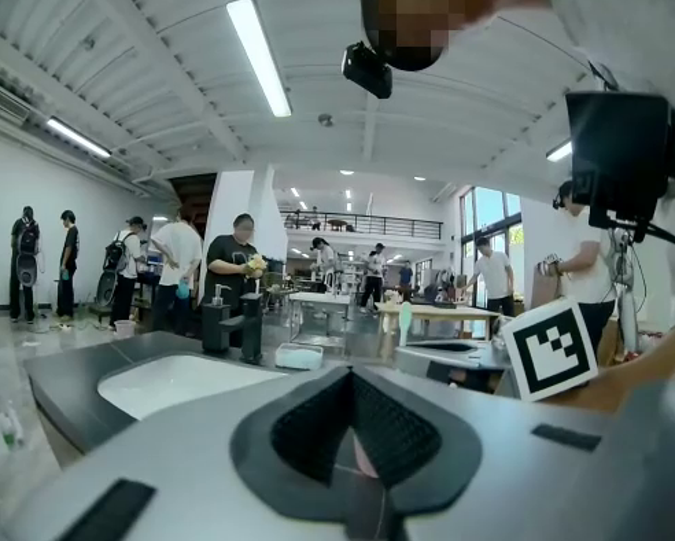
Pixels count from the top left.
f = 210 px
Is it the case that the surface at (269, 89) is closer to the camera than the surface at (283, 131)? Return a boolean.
true
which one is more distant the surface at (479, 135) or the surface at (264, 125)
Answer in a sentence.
The surface at (264, 125), it's more distant.
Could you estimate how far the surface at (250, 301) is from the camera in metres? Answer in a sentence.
It's about 0.54 meters away.
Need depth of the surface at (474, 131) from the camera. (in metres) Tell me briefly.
Looks like 1.85 meters.
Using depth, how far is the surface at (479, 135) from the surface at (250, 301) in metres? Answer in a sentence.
I'd say 2.91 meters.
